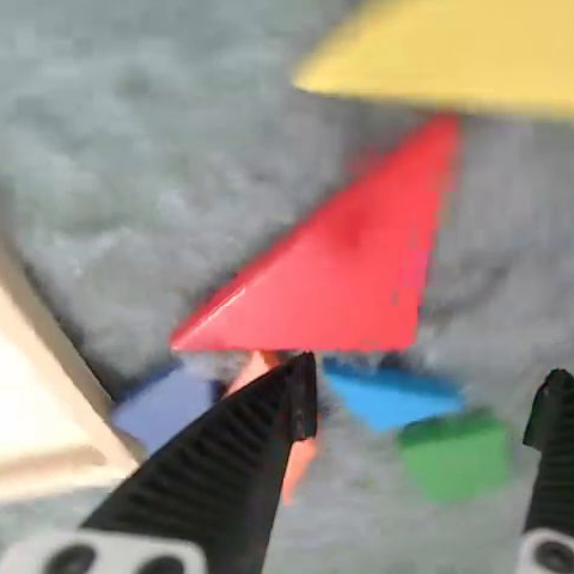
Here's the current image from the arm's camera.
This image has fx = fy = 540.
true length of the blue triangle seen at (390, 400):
3.9 centimeters
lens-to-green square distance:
18.9 centimeters
